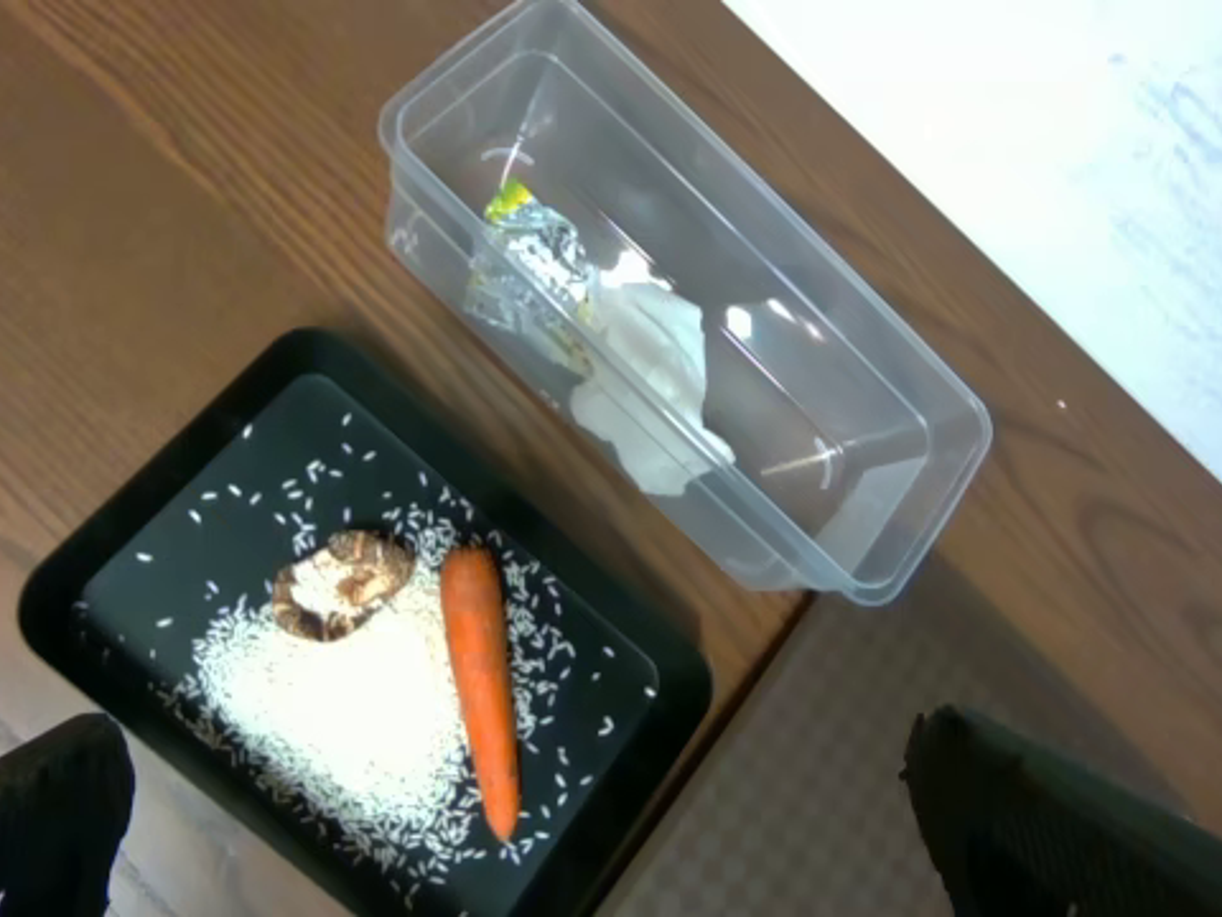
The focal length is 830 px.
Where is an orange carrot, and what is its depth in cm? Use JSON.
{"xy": [474, 610], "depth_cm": 38.8}
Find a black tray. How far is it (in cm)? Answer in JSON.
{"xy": [316, 398], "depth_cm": 41.7}
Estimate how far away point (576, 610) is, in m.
0.431
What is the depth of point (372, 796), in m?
0.382
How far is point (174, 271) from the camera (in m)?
0.416
